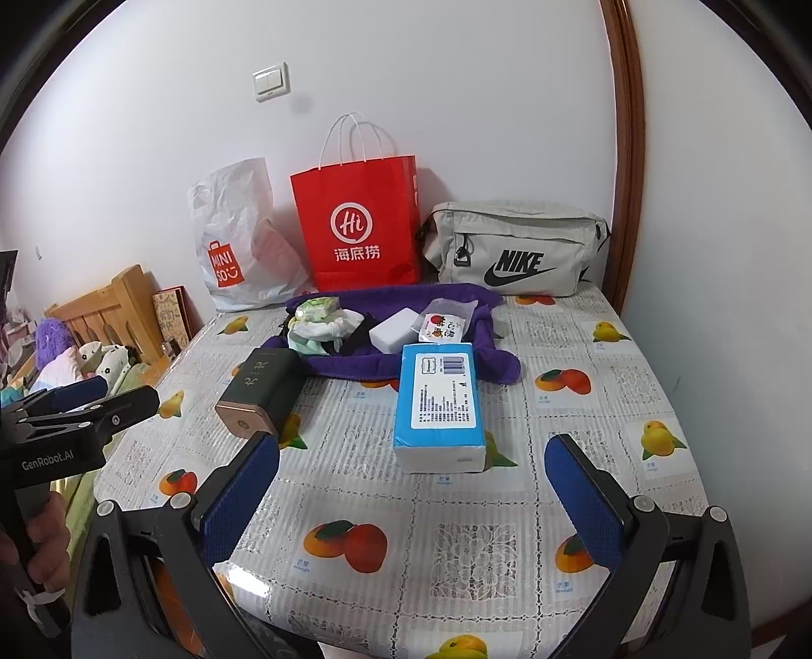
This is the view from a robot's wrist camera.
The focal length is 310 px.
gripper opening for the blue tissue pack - 3.4 inches.
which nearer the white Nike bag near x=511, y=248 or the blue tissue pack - The blue tissue pack.
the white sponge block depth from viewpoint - 18.5 inches.
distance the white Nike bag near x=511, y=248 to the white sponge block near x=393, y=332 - 11.1 inches.
